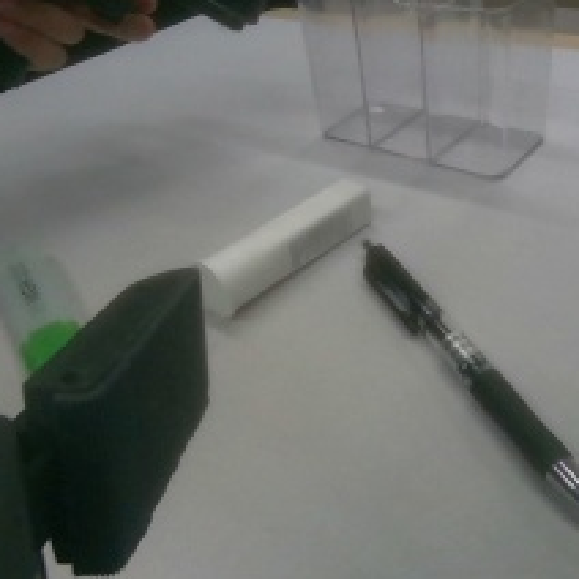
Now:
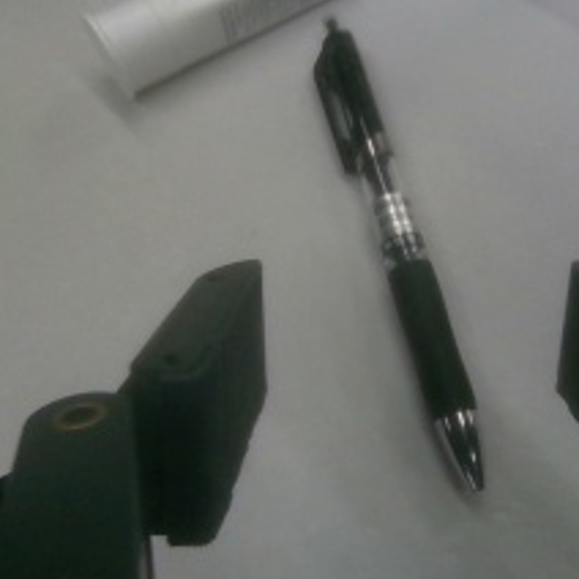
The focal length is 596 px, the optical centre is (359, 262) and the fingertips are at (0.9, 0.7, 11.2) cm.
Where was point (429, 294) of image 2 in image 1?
[507, 388]
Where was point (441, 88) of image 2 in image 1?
[458, 269]
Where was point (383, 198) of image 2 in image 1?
[446, 338]
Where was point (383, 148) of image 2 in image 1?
[435, 308]
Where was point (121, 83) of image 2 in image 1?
[221, 307]
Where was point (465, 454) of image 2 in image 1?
[578, 490]
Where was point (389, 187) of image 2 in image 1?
[448, 331]
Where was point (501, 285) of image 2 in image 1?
[554, 380]
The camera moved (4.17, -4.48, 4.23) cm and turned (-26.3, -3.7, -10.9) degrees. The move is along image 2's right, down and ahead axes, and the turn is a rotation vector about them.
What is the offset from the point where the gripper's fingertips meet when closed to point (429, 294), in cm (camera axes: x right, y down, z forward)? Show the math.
Match in image 1: (507, 388)
Lens distortion: small
Corrected for the turn = (507, 388) rotated by (26.3, 3.7, 10.9) degrees = (548, 141)
Disparity in y = 141 - 294 = -153 px
Pixels from centre = 141 - 262 = -121 px
Depth = (focal length × move down - pixels from centre × move ahead) / disparity = (596 × (-4.48) - (-121) × 4.23) / (-153) = (-2670.08 - (-511.83)) / (-153) = -2158.25 / (-153) = 14.1 cm
Right of the camera = (x - centre x) × depth / focal length = (429 - 359) × 14.1 / 596 = 1.7 cm
Down from the camera = (y - centre y) × depth / focal length = (294 - 262) × 14.1 / 596 = 0.8 cm
From the fingertips = (right, down, depth) - fingertips = (1.7, 0.8, 14.1) - (0.9, 0.7, 11.2) = (0.8, 0.1, 2.9) cm
Is that point where the fingertips would close? no
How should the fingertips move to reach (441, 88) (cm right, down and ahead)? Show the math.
Match in image 1: (458, 269)
Lens distortion: small
Corrected for the turn = (458, 269) rotated by (26.3, 3.7, 10.9) degrees = (535, 2)
Disparity in x = 535 - 441 = 94 px
Pixels from centre = 535 - 359 = 176 px
Depth = (focal length × move right - pixels from centre × move ahead) / disparity = (596 × 4.17 - 176 × 4.23) / 94 = (2485.32 - 744.48) / 94 = 1740.84 / 94 = 18.5 cm
Right of the camera = (x - centre x) × depth / focal length = (441 - 359) × 18.5 / 596 = 2.5 cm
Down from the camera = (y - centre y) × depth / focal length = (88 - 262) × 18.5 / 596 = -5.4 cm
From the fingertips = (right, down, depth) - fingertips = (2.5, -5.4, 18.5) - (0.9, 0.7, 11.2) = (1.6, -6.1, 7.3) cm
Is that point where the fingertips would close? no
